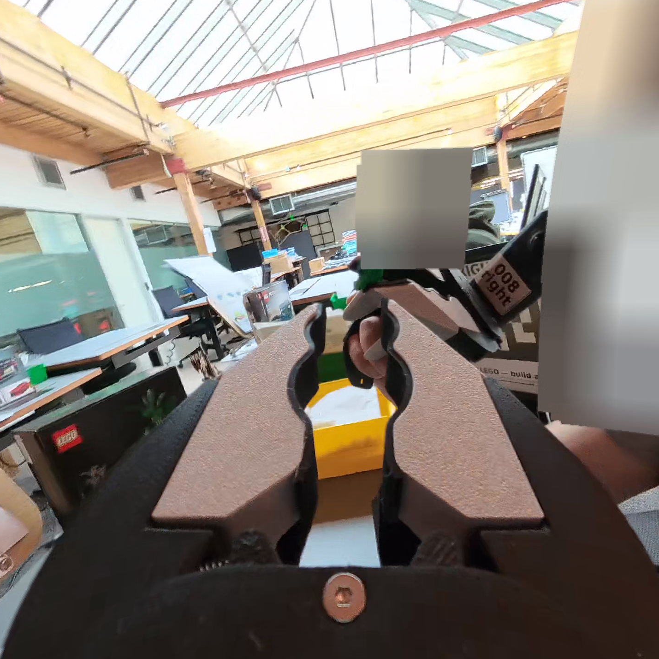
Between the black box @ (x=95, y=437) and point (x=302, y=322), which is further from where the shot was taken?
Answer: the black box @ (x=95, y=437)
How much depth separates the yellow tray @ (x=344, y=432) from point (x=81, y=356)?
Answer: 183.9cm
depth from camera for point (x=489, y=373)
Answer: 73.5cm
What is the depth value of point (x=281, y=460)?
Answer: 7.4cm
